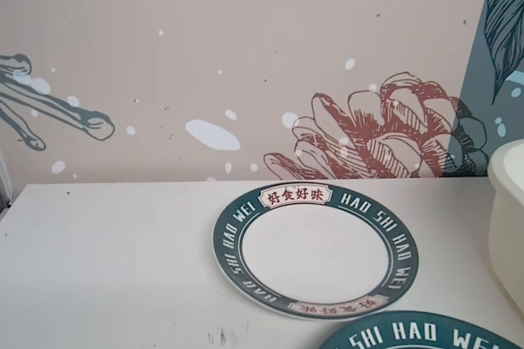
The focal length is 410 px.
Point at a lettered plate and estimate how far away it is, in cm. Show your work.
Location: (312, 248)
Opposite edges: (213, 236), (417, 265)
Size in pixels = √((417 − 213)² + (265 − 236)²) = 206 px
Real size ≈ 17.6 cm
Distance = focal length × real size / size in pixels = 410 × 17.6 / 206 = 35.0 cm
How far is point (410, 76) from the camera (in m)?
0.446
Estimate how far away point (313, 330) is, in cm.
30.9
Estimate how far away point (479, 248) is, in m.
0.377
